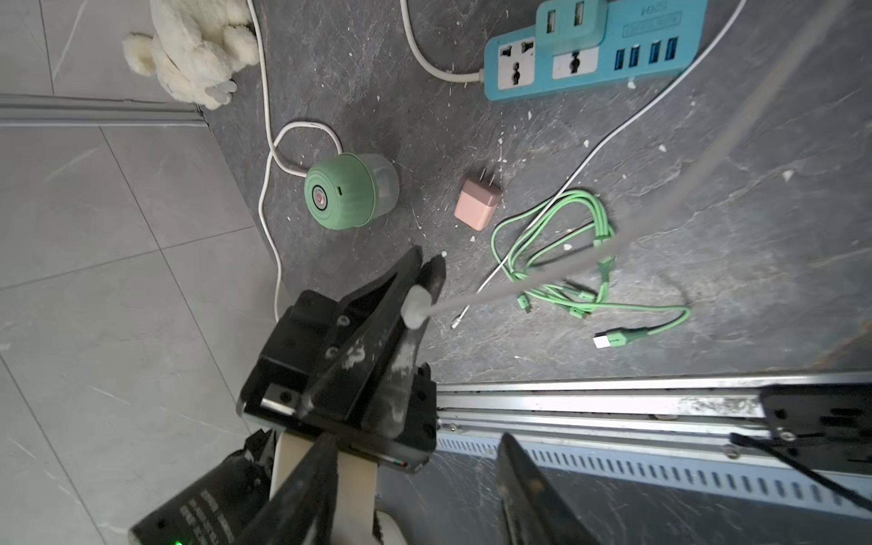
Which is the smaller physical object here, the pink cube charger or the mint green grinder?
pink cube charger
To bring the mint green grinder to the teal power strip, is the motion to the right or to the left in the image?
right
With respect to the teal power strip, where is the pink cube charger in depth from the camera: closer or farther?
farther
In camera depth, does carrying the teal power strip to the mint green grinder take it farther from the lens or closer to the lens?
farther
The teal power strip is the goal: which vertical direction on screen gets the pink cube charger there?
up
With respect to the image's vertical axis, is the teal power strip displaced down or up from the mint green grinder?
up
